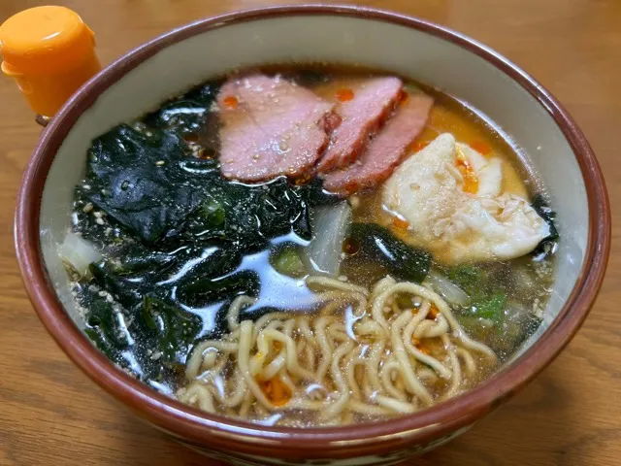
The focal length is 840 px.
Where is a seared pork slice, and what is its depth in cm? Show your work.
Location: (271, 128)
Edge pixels: (221, 127), (331, 129)
Apparent span = √((331 - 221)² + (129 - 127)²) = 110 px
Actual span ≈ 4.1 cm
Distance from the camera = focal length · actual span / apparent span = 840 · 4.1 / 110 = 31.3 cm
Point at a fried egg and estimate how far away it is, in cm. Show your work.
Location: (462, 205)
Edge pixels: (396, 170), (536, 246)
Apparent span = √((536 - 396)² + (246 - 170)²) = 159 px
Actual span ≈ 5.4 cm
Distance from the camera = focal length · actual span / apparent span = 840 · 5.4 / 159 = 28.5 cm
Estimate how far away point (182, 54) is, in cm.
31.4
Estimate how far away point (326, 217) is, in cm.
28.9
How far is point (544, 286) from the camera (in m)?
0.270
